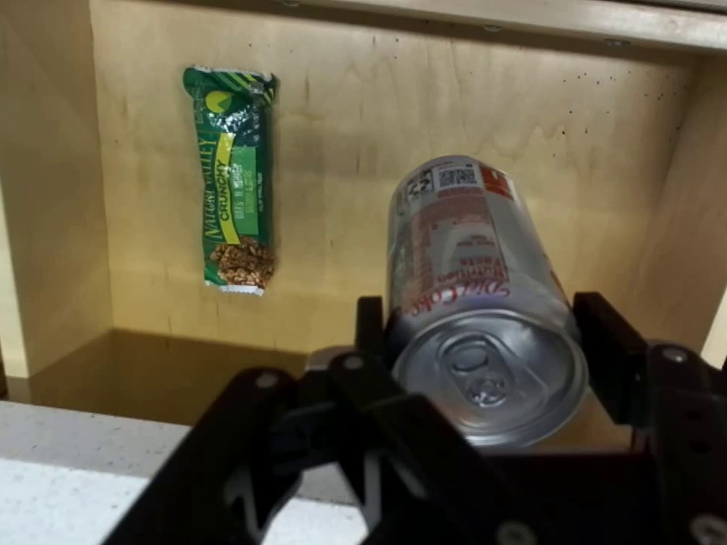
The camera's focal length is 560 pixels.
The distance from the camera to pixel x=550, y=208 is 33.3 cm.
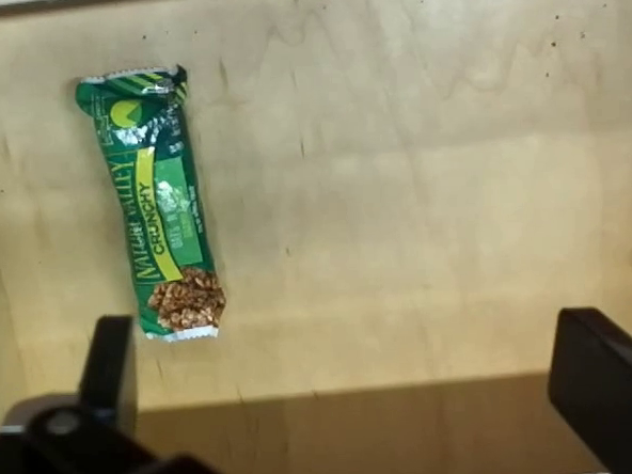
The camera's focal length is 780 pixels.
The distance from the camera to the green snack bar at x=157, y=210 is 34.7 cm.
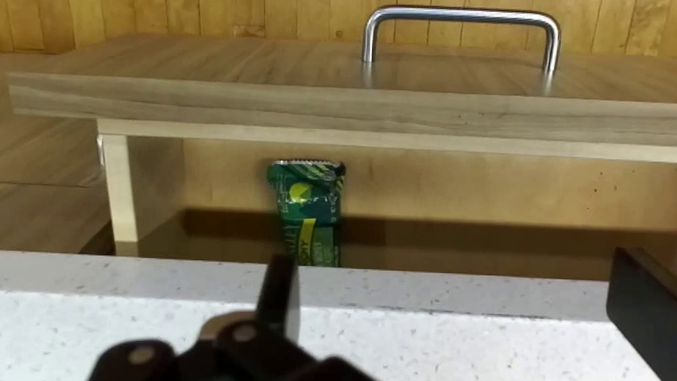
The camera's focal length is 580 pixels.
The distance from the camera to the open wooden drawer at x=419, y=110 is 27.1 cm.
